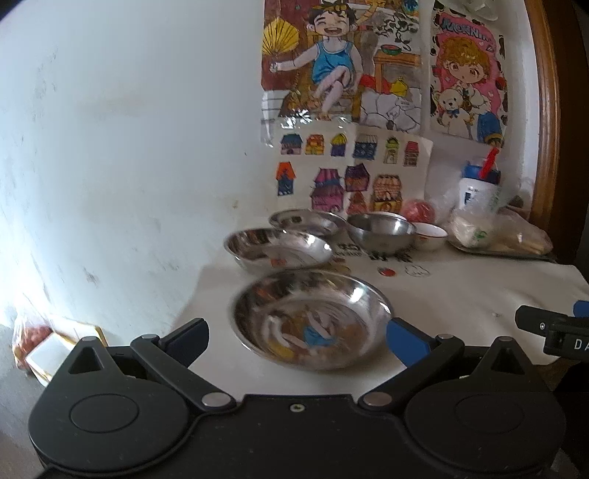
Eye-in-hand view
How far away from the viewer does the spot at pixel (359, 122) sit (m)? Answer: 0.56 m, roughly.
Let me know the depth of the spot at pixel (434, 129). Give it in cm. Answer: Estimated at 55 cm.
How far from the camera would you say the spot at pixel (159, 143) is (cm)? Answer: Around 58 cm.
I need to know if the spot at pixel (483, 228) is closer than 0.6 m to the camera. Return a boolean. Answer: true
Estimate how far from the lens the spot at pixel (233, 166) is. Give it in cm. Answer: Close to 61 cm.
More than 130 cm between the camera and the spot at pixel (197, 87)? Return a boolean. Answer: false
